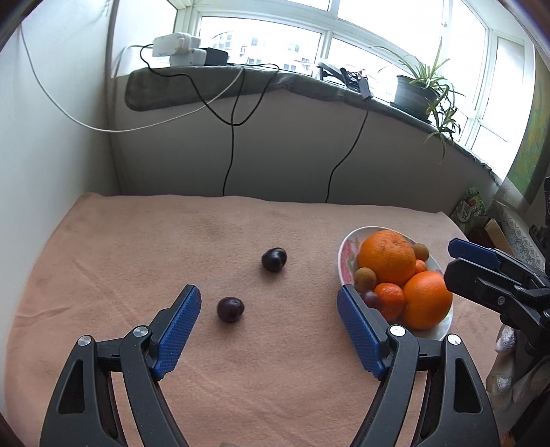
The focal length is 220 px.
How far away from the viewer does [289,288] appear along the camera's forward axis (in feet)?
0.73

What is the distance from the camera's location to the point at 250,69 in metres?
0.32

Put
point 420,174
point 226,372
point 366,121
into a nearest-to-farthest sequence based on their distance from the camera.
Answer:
point 226,372 → point 366,121 → point 420,174

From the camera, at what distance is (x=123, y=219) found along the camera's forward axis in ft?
0.81

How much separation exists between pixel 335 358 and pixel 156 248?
227 millimetres

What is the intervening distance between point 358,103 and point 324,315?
417 millimetres

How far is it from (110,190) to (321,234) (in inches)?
17.53

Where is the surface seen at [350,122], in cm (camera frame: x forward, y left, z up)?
(41.1, -16.4, 22.0)

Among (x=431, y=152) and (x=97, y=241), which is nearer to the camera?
(x=97, y=241)

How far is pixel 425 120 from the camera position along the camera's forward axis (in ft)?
1.50

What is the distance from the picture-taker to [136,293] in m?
0.18

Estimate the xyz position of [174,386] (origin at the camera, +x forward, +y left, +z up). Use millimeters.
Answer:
(122, 80, -130)

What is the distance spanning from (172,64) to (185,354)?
50.5 centimetres

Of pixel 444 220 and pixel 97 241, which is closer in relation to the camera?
pixel 97 241

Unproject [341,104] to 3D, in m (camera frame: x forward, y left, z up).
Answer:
(0.384, -0.140, 0.248)

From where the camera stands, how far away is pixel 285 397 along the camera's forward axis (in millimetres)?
133

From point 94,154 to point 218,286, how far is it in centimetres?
35.7

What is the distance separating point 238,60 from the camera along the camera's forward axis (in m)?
0.90

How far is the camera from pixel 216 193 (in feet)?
1.52

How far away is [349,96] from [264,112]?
0.18 m

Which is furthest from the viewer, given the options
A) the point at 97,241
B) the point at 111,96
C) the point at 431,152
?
the point at 431,152

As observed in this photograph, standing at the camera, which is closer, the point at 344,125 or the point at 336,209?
the point at 336,209

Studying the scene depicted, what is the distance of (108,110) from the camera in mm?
293
